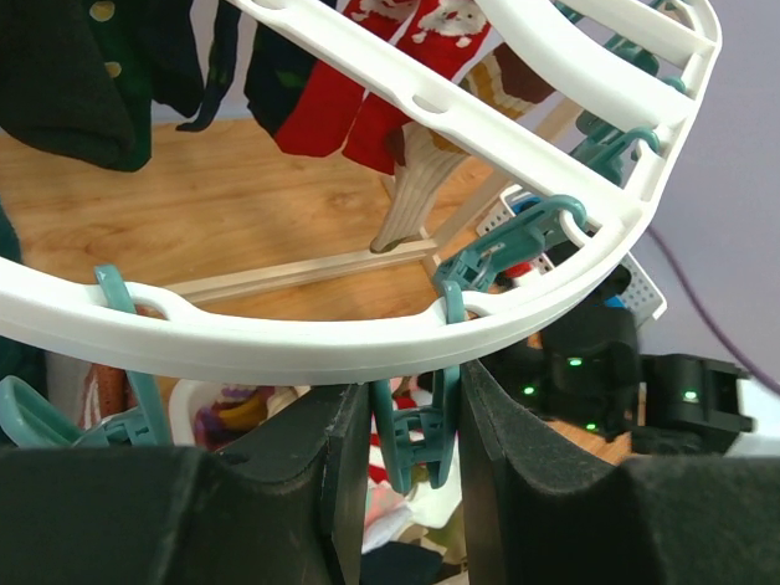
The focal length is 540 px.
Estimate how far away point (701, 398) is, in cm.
40.5
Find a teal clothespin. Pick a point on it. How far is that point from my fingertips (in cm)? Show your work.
Where the fingertips would meet: at (415, 359), depth ≈ 14.9 cm
Teal clothespin: at (530, 234), depth ≈ 14.4 cm
Forward = object depth - fingertip depth = 14.4 - 14.9 = -0.5 cm
Right of the fingertips ≈ 3.1 cm
Down from the fingertips ≈ -3.4 cm
Distance = √(forward² + right² + down²) = √((-0.5)² + 3.1² + (-3.4)²) = 4.6 cm
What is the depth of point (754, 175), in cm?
75.7
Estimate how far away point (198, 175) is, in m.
0.65
